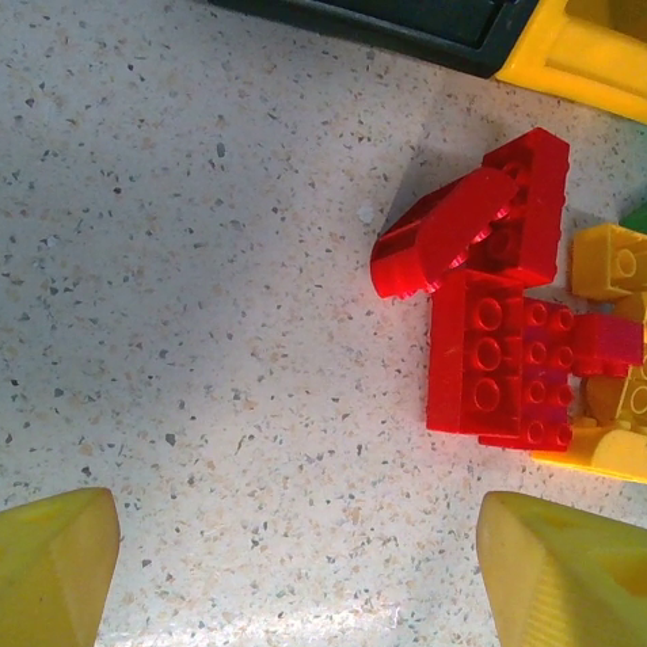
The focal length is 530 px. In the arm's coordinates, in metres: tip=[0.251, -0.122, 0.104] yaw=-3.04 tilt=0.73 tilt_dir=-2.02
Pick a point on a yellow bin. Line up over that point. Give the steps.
Yellow bin: at (639, 60)
Spot straight below the gripper: (179, 460)
Gap right in the picture ≈ 0.185 m
Gap up in the picture ≈ 0.168 m
Picture right, in the arm's axes = (cos(yaw), sin(yaw)) = (cos(-3.04), sin(-3.04)) = (-0.995, -0.101)
Picture up, in the arm's axes = (-sin(yaw), cos(yaw)) = (0.101, -0.995)
Move = gap right · picture right + gap up · picture up = 0.185 · (-0.995, -0.101) + 0.168 · (0.101, -0.995) = (-0.167, -0.186) m
Target = tip + move = (0.251, -0.122) + (-0.167, -0.186) = (0.084, -0.308) m
Distance to move = √((-0.167)² + (-0.186)²) = 0.250 m
Lined up before the move (within 0.02 m)? 0.250 ≥ 0.02, so no
